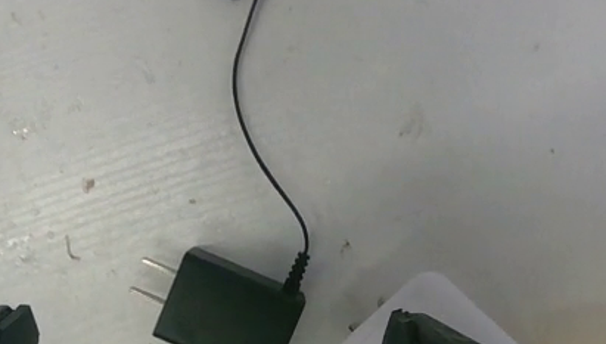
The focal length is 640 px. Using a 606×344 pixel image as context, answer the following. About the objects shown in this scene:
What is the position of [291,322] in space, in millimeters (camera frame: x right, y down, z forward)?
(-5, 55, 230)

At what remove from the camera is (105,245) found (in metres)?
0.254

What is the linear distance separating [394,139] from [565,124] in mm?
65

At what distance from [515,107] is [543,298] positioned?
7.6 centimetres

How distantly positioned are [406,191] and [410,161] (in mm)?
12

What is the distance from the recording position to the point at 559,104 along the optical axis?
0.265 meters

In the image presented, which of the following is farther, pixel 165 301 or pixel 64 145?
pixel 64 145

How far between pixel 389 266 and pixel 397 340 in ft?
0.399

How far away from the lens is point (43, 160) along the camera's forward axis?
10.01 inches

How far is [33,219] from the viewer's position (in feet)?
0.831

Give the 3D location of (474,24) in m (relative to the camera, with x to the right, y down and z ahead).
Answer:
(0.065, -0.056, 0.264)

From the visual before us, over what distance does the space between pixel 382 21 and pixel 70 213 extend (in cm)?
14.6

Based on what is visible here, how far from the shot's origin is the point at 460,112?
263 millimetres

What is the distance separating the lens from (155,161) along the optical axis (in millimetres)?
256

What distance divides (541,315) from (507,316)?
13mm

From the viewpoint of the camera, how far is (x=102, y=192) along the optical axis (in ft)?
0.837

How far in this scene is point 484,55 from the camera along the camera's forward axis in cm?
26.4

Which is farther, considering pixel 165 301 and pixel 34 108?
pixel 34 108

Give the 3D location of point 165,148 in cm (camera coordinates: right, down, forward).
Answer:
(-5.6, -0.9, 25.7)

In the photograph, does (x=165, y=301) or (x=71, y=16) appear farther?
(x=71, y=16)

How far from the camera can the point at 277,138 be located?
0.851 feet
